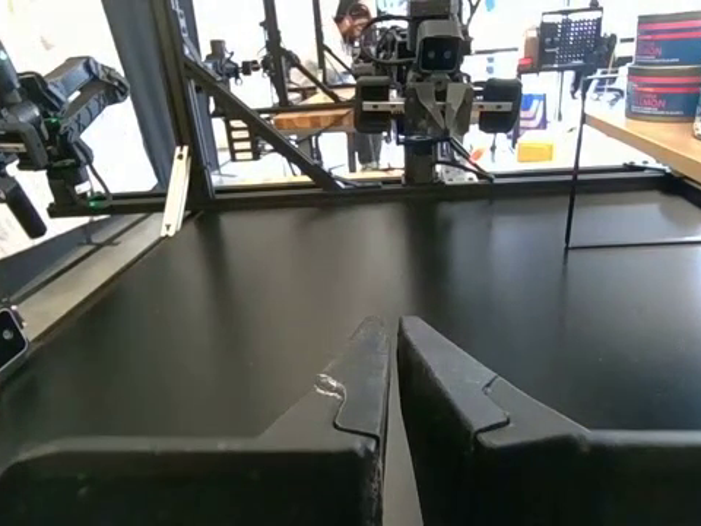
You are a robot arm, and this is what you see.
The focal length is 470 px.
distance from camera to point column 568, row 316: 428 millimetres
point column 377, row 437 z-depth: 61 millimetres
front-most of point column 263, row 265, point column 88, row 75: Point column 263, row 265
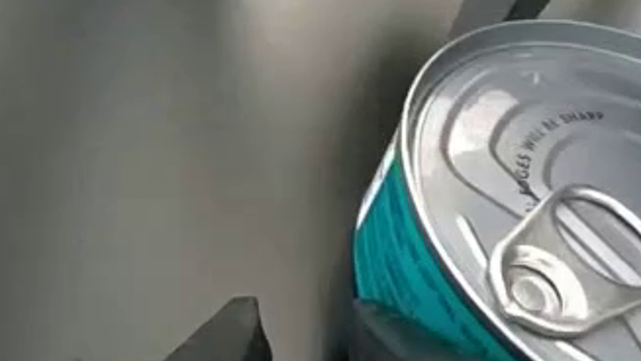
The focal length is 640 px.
distance from camera to point column 142, row 356: 113 millimetres
point column 342, row 34 z-depth: 188 millimetres
front-most of point column 412, row 206, point column 483, row 59: Point column 412, row 206
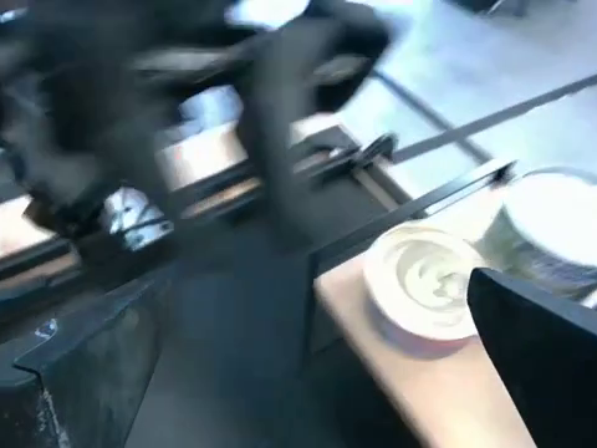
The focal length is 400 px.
distance from camera to point column 341, row 289: 308 millimetres
point column 493, row 295 z-depth: 96 millimetres
front-most of point column 443, row 81, point column 302, row 382: Point column 302, row 382
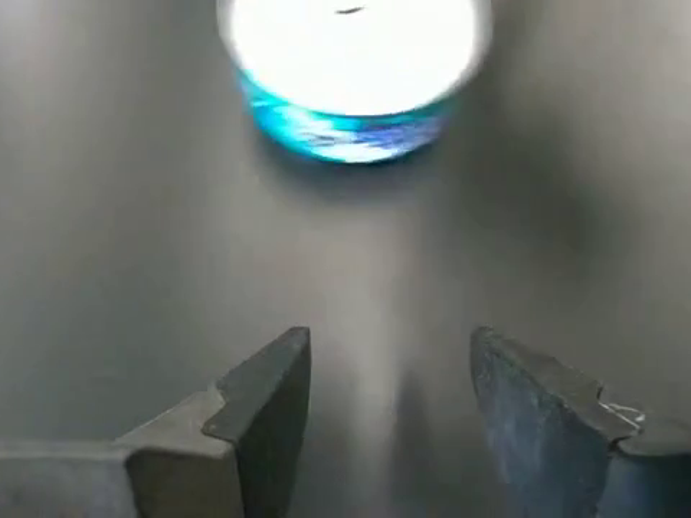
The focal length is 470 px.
distance from camera to point column 62, row 95: 180 millimetres
point column 431, row 338 z-depth: 160 millimetres
front-most of point column 413, row 439, point column 667, row 128: Point column 413, row 439
